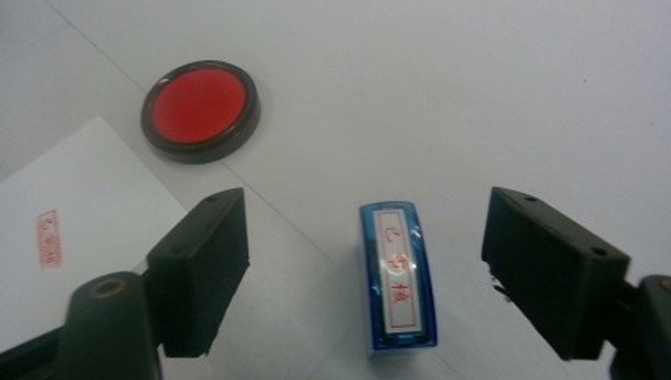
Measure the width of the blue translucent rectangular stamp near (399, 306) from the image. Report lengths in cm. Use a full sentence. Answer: In reality, the blue translucent rectangular stamp near (399, 306) is 2 cm wide.
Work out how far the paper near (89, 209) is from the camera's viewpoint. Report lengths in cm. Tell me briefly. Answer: The depth of the paper near (89, 209) is 19 cm.
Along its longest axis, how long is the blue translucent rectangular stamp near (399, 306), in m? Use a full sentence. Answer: Measured along its longest side, the blue translucent rectangular stamp near (399, 306) is about 0.05 m.
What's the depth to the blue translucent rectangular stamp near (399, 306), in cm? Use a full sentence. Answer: The range from the camera to the blue translucent rectangular stamp near (399, 306) is 10 cm.
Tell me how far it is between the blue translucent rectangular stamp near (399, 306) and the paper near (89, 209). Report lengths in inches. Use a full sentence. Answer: A string stretched from the blue translucent rectangular stamp near (399, 306) to the paper near (89, 209) would measure 7 in.
